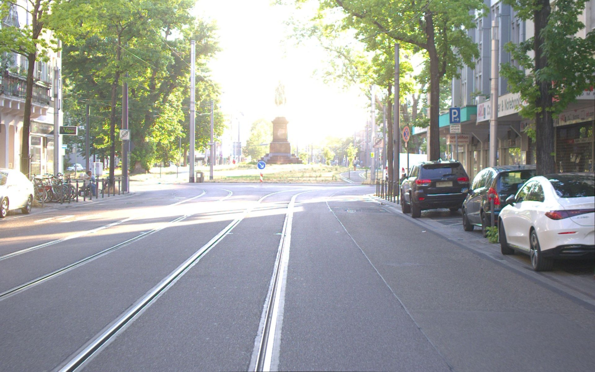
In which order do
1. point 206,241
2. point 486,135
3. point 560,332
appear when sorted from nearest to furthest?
point 560,332
point 206,241
point 486,135

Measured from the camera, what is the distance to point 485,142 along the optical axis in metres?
54.1

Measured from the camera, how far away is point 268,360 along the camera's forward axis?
8.55m

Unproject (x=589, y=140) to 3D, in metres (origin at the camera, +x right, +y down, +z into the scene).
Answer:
(9.49, -1.35, 34.28)

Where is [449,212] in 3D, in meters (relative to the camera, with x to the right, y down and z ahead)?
(5.13, 1.02, 35.44)

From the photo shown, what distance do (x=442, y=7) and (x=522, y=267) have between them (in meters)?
20.6

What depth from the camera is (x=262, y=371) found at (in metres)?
8.01

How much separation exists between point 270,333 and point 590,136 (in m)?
26.4

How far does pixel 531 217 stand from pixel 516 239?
158cm

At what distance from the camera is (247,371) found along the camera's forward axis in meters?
7.97

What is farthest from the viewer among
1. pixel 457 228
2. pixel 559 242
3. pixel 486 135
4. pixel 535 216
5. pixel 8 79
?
pixel 486 135

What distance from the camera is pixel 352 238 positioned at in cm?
2276

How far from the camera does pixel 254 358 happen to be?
335 inches

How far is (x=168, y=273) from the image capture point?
1515cm

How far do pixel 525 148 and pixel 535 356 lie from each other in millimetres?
40164

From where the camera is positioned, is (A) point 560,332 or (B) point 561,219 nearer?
(A) point 560,332

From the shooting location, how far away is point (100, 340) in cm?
944

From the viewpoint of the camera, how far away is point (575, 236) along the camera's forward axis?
50.8ft

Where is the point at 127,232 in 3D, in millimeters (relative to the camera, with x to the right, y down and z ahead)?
(-3796, 1130, 24045)

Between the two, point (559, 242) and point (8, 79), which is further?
point (8, 79)

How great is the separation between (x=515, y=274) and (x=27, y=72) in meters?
36.6

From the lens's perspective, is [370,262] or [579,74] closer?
[370,262]

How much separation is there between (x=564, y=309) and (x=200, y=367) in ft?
17.6
